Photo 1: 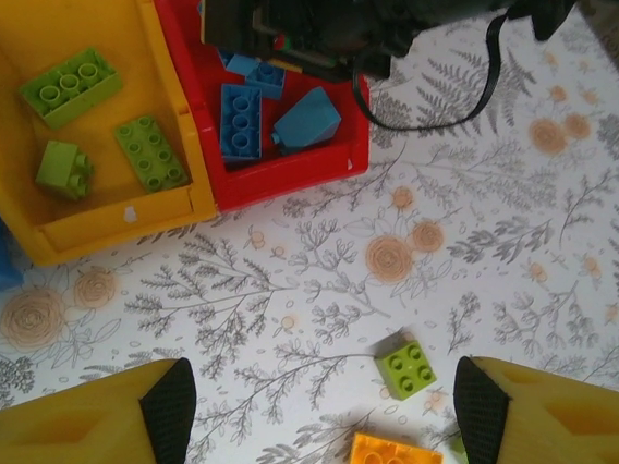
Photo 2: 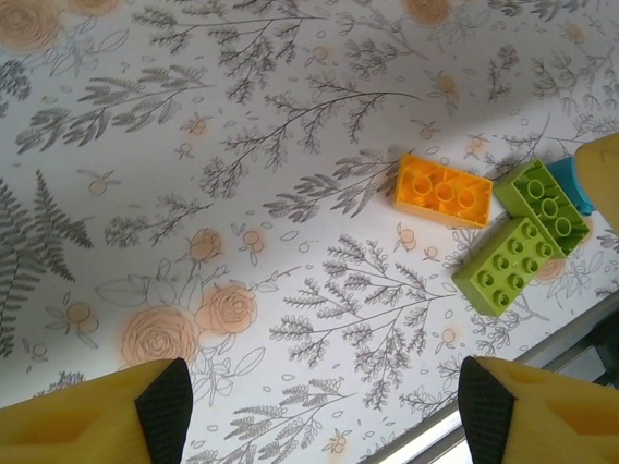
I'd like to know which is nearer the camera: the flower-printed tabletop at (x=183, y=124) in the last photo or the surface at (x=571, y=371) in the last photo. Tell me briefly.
The flower-printed tabletop at (x=183, y=124) in the last photo is closer.
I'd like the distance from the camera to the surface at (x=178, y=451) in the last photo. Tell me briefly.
I'd say 8.9 cm.
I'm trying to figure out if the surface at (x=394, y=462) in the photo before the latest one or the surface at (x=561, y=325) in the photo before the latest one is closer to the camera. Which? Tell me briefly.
That would be the surface at (x=394, y=462) in the photo before the latest one.
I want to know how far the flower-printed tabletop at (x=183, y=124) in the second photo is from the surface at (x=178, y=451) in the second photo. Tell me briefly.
19.7 cm
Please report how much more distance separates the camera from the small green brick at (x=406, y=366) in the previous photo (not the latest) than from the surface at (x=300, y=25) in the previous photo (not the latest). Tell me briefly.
It's 9.4 cm deeper.
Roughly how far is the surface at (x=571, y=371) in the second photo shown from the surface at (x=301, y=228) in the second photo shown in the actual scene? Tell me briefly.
My estimate is 21.5 cm.
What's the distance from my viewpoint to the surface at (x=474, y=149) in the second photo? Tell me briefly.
Close to 29.7 cm.
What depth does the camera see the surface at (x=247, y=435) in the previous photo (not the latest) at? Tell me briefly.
It's 29.2 cm away.
